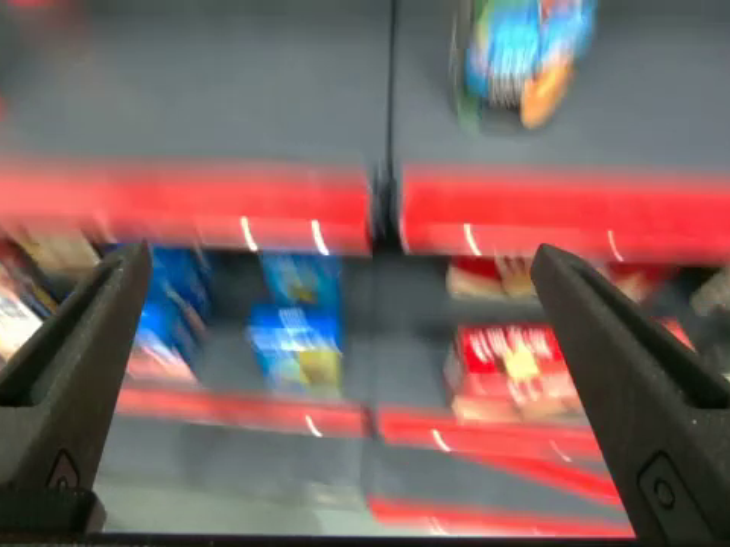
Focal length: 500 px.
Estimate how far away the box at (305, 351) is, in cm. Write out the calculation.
True size ≈ 10.0 cm
Edge pixels: (254, 349), (339, 353)
Size in the image = √((339 − 254)² + (353 − 349)²) = 85 px
Distance = focal length × true size ÷ size in the image = 500 × 10.0 ÷ 85 = 58.8 cm
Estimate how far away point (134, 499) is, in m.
1.057
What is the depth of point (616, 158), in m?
0.283
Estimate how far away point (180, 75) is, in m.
0.367
